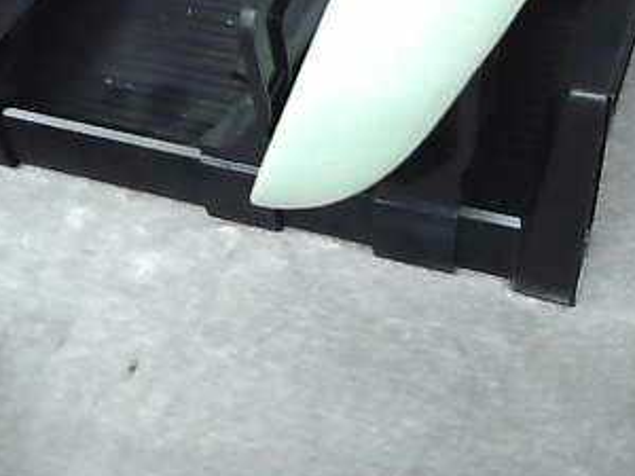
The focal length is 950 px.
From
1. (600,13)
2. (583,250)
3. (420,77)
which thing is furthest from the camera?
(583,250)

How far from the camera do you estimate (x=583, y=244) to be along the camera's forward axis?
233mm

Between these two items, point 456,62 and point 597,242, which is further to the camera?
point 597,242

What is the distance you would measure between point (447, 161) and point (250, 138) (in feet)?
0.20

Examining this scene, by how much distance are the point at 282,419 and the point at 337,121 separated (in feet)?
0.34

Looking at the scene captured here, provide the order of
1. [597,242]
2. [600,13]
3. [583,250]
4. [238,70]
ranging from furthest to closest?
1. [238,70]
2. [597,242]
3. [583,250]
4. [600,13]

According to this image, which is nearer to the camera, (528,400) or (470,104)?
(470,104)

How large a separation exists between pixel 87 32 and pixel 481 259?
15.7 centimetres

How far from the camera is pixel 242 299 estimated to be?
0.874 ft

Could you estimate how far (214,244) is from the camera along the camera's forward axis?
0.911ft

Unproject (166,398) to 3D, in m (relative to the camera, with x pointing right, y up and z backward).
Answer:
(-0.041, -0.043, -0.252)

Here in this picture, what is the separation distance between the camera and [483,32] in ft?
0.53

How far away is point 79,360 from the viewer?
26.3 cm

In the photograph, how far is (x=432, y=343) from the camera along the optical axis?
0.823 feet

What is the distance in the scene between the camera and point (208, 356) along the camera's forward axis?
0.846 ft

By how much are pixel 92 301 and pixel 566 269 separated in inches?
5.16

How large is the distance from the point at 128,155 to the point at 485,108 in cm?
11.3

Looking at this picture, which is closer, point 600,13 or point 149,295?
point 600,13

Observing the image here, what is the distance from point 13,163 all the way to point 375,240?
122 mm

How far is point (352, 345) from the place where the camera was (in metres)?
0.25

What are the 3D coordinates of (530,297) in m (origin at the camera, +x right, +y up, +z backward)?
(0.056, -0.016, -0.254)

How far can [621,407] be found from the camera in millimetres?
234

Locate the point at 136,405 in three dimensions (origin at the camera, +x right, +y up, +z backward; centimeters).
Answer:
(-4.9, -4.5, -25.3)
